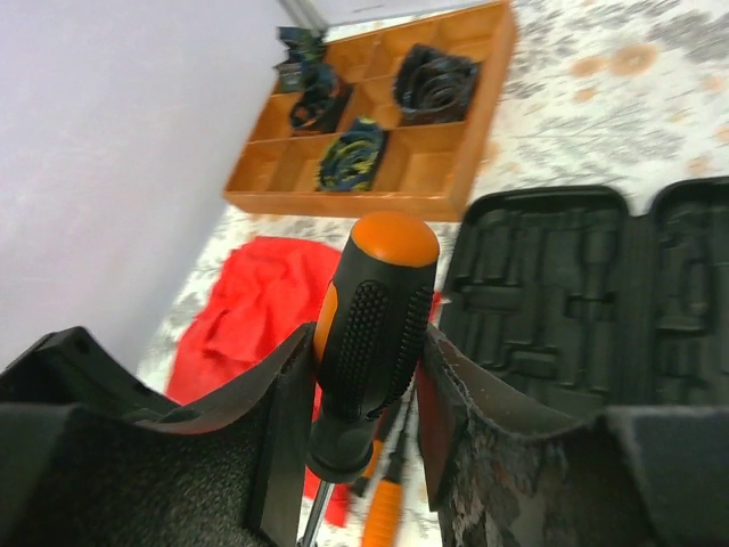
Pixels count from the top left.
How far away does the surface at <198, 359> sit from the point where this was shot? 0.524 m
How far away does the screwdriver at <383, 256> sit from the point where this was shot? 0.110 m
How far away does the surface at <129, 128> sit from the point where this was shot? 0.601 m
How far away does the surface at <18, 219> sit from the point where this was shot? 0.531 m
